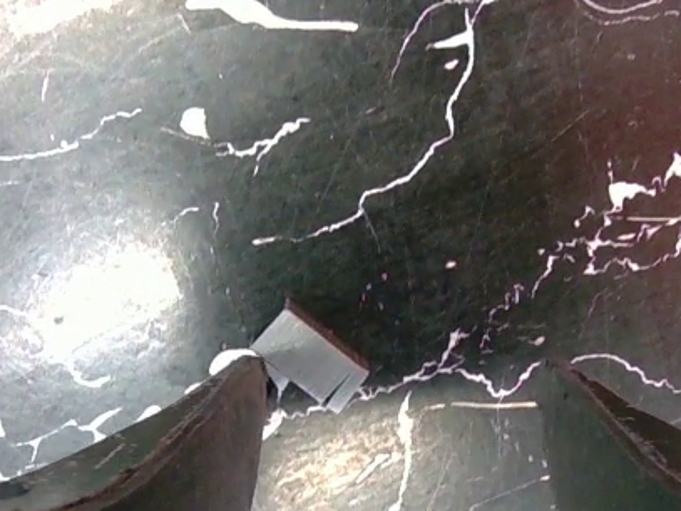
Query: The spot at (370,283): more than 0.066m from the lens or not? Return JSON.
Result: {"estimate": true}
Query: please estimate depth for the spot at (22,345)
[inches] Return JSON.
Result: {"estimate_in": 6.0}
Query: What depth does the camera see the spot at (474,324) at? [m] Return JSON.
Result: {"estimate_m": 0.154}
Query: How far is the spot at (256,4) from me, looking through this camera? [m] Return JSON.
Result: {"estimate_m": 0.138}
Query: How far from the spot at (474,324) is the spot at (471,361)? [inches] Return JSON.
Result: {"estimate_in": 0.4}
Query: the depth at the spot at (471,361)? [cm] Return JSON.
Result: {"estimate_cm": 15.7}
